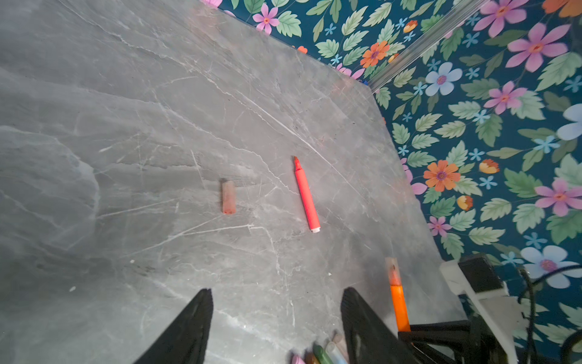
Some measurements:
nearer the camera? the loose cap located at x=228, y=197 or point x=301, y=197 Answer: The loose cap located at x=228, y=197.
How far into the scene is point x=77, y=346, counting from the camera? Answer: 0.151 m.
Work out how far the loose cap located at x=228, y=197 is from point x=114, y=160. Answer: 0.119 m.
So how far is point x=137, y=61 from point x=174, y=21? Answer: 0.108 m.
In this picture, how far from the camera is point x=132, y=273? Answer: 0.183 m.
